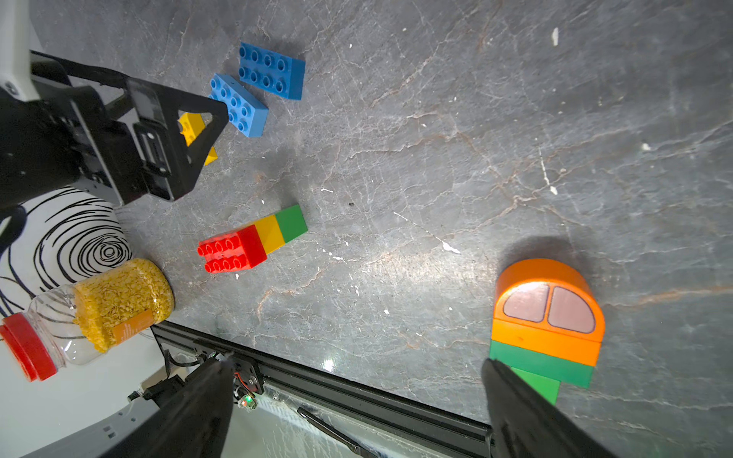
[request] my fingertips and the blue brick at pixel x=271, y=70, less than 50 centimetres apart?
(A) Yes (B) No
[reply] (A)
